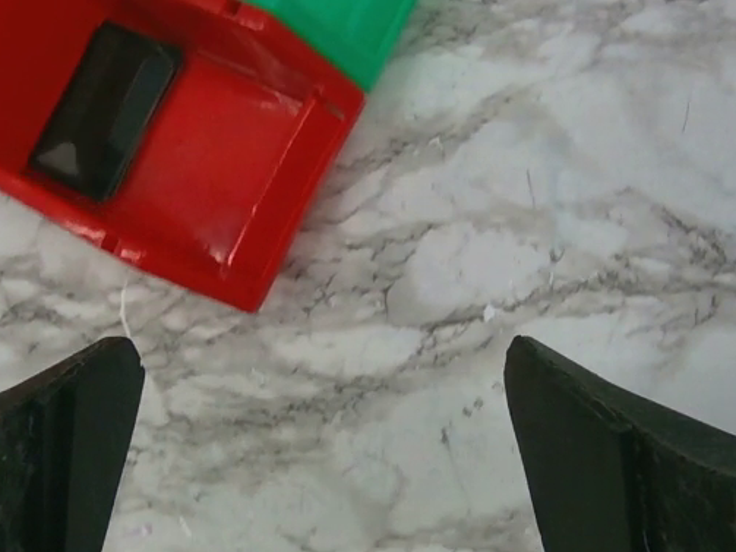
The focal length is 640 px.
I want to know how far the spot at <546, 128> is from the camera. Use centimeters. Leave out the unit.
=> 32.3
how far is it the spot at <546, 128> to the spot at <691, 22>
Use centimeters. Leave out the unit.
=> 8.8
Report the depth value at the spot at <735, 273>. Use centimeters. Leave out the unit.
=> 30.7
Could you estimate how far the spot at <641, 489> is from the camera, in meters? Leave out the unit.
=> 0.083
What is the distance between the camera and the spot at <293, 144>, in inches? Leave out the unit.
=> 11.5
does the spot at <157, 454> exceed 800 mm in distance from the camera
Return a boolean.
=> false
